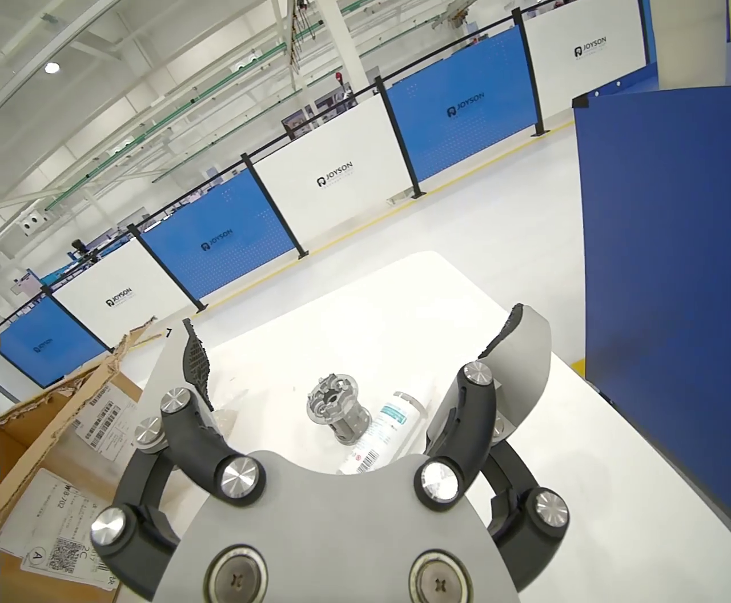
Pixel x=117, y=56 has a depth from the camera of 3.57 metres.
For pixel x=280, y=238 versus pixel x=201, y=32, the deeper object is pixel x=201, y=32.
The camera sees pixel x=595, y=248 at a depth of 0.51 metres.
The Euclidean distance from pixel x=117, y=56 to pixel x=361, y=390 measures 5.76 metres.
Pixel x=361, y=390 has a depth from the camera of 0.33 metres.
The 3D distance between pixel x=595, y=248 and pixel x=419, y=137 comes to 2.64 metres.
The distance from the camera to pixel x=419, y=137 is 2.70 metres.
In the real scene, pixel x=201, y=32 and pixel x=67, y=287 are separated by 3.85 metres, point to point.
